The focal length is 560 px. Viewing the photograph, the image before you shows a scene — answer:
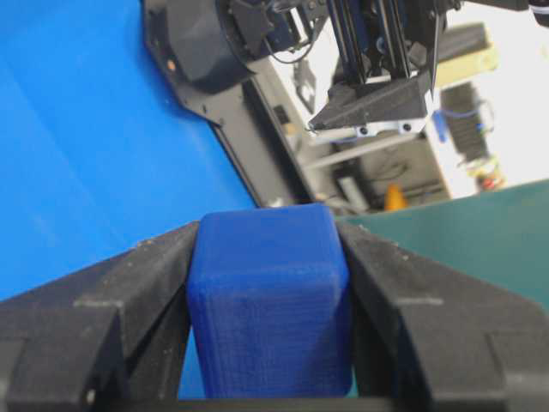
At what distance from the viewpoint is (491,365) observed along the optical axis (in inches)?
3.05

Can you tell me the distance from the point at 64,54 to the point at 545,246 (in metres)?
0.609

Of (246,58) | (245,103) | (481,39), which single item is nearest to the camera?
(246,58)

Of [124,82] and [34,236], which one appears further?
[124,82]

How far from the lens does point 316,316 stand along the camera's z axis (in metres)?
0.127

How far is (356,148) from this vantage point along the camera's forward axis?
251.5cm

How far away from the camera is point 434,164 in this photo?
3015 mm

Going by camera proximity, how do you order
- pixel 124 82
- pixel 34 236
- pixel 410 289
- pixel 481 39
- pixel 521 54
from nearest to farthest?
pixel 410 289, pixel 34 236, pixel 124 82, pixel 481 39, pixel 521 54

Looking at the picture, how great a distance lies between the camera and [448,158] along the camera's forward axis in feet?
8.201

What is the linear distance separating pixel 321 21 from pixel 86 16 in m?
0.280

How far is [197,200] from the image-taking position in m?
0.691

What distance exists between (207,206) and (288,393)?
580mm

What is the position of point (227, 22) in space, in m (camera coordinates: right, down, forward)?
(-0.052, -0.228, 0.668)

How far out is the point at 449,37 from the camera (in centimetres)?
230.9

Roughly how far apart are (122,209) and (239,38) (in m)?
0.263

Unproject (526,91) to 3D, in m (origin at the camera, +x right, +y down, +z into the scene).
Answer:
(1.261, -0.603, 2.750)

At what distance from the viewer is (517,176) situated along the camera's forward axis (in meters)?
2.903

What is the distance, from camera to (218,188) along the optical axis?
73.6 cm

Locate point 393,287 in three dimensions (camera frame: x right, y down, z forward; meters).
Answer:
(0.023, 0.014, 0.103)

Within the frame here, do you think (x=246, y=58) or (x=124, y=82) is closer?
(x=124, y=82)

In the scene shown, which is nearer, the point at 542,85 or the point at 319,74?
the point at 319,74

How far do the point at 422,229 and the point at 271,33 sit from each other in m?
0.388

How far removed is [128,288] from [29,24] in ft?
1.608
